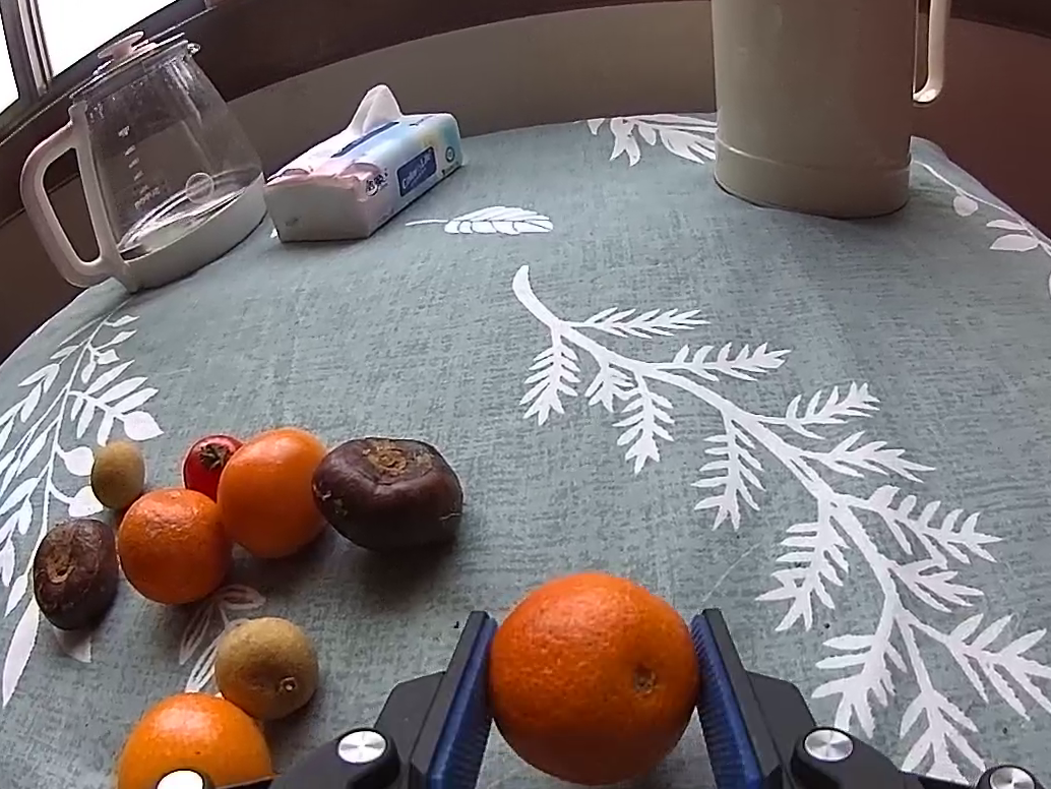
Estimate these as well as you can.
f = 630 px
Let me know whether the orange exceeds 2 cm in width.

yes

